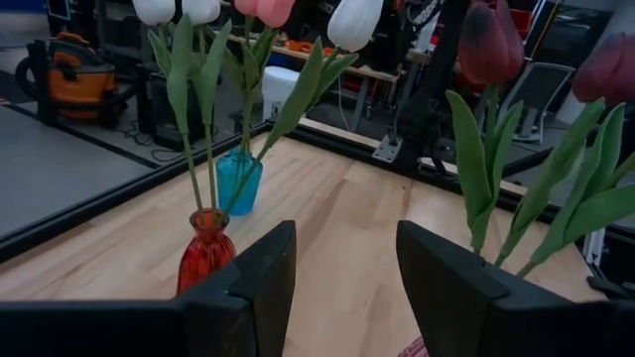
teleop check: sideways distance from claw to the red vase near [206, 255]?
12.4 cm left
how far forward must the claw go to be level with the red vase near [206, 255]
~18.0 cm
